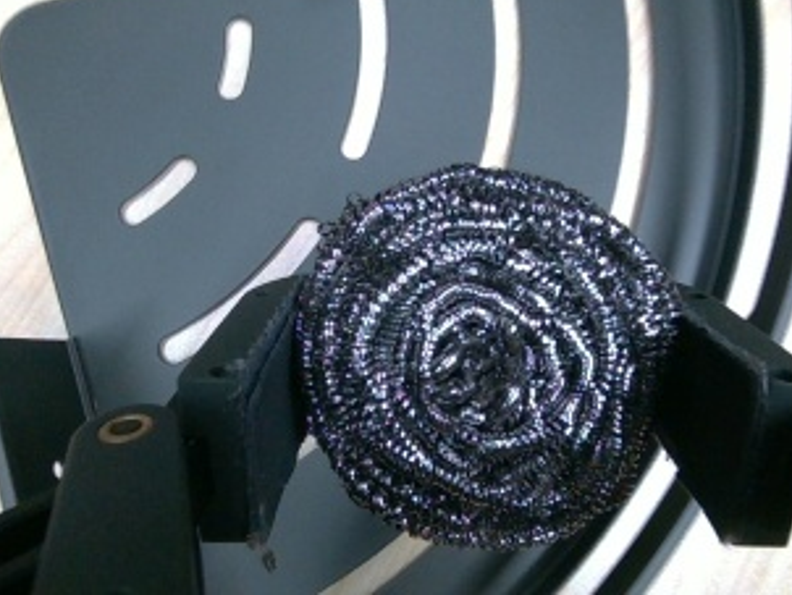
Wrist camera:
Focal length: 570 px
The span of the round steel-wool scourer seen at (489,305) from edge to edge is 5.3 cm.
